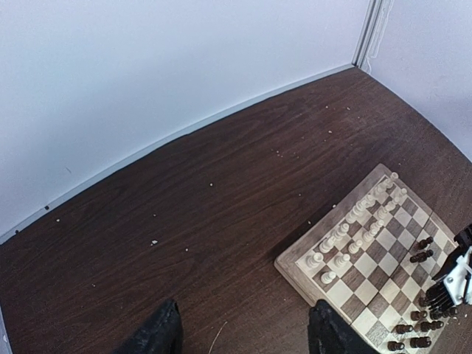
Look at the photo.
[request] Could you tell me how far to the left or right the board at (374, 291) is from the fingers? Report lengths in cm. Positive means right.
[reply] 18.9
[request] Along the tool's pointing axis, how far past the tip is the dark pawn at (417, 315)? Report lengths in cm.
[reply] 10.8
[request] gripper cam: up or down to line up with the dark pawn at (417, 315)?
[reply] down
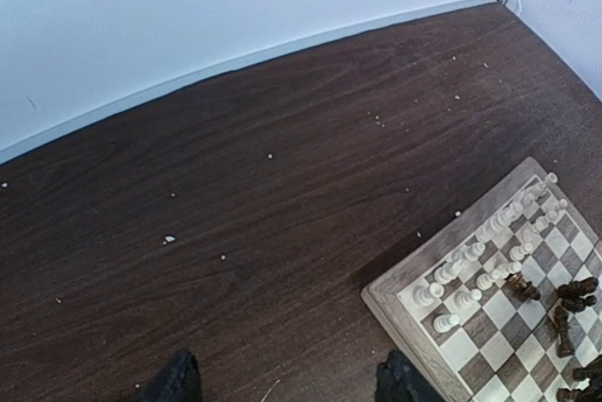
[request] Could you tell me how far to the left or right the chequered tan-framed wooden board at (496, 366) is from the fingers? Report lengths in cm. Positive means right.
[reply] 19.3
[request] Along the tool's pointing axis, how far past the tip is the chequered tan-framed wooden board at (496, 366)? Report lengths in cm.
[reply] 13.2
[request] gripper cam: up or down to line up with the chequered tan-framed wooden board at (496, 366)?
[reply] down
